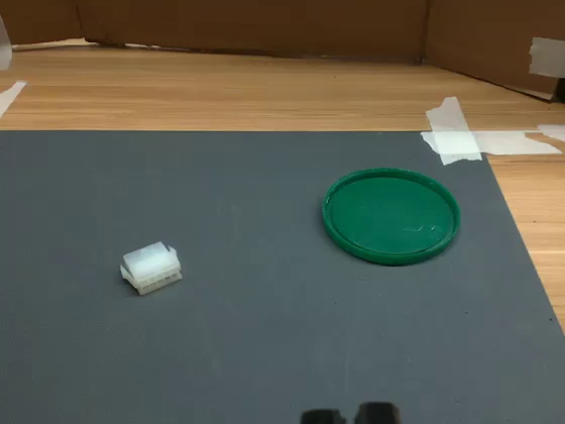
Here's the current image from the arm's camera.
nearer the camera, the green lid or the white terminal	the white terminal
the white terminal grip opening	3 centimetres
